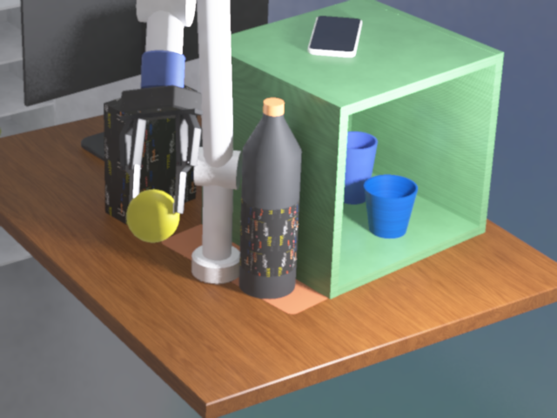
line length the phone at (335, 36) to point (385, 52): 9 cm.
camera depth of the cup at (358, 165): 278 cm.
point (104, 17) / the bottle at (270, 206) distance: 56 cm.
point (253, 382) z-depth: 236 cm.
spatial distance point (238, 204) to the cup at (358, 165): 23 cm.
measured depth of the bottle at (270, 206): 249 cm.
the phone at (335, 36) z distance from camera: 266 cm.
